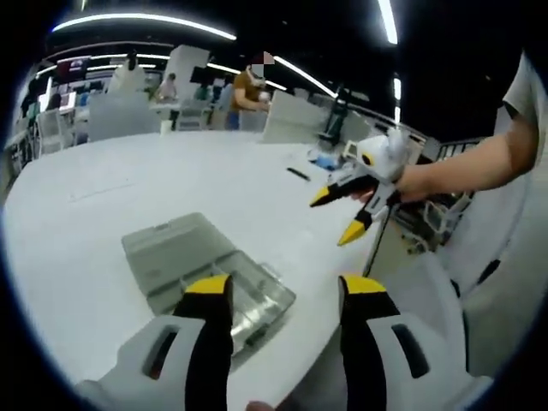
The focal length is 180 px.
From where the camera is, is point x=256, y=253 the more distant one compared to point x=335, y=117?
Answer:
no
i need the depth for point x=145, y=236
Use centimeters. Number only.
Answer:
23.4
From where the camera sits, does point x=324, y=164 lie nearer than point x=330, y=216?
Answer:
no
Estimate how far from the lens point x=241, y=151 is. Use centimeters. Number only.
Answer:
90.4
Estimate the distance from the camera to point x=343, y=167. Use centimeters. Number only.
Answer:
115.7
